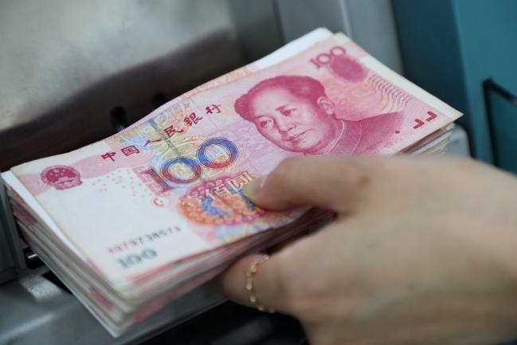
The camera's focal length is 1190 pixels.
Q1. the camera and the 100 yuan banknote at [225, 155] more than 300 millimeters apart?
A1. yes

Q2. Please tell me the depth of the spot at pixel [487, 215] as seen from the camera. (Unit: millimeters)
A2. Around 375 millimeters.

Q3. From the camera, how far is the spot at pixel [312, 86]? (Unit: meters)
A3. The spot at pixel [312, 86] sits about 0.475 meters away.

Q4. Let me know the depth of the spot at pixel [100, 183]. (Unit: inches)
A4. 17.0 inches from the camera.

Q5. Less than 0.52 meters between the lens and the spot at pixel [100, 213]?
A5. yes

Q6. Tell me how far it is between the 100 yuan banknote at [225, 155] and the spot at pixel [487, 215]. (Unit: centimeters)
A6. It's about 11.3 centimeters.

